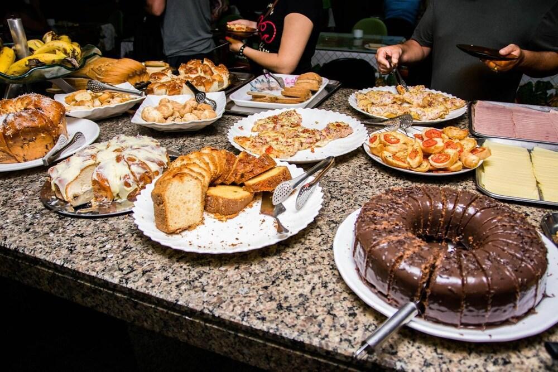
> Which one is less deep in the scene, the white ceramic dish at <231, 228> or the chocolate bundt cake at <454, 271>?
the chocolate bundt cake
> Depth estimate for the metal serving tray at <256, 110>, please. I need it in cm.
about 141.3 cm
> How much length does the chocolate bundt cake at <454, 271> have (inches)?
about 10.5 in
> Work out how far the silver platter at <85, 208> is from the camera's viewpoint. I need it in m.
about 0.923 m
